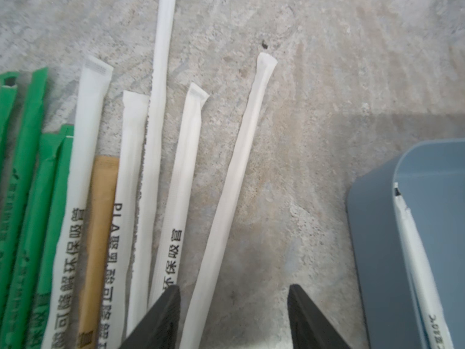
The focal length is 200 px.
Looking down from my wrist, is the blue-grey storage box located at 449,175 off to my left? Answer yes or no.
=> No.
If you want to line up with the white straw located at 167,262, is it a left or a right move?
=> Left.
How far up or down in the gripper frame must the TCP shift to be aligned with the blue-grey storage box located at 449,175?
=> 0.026m up.
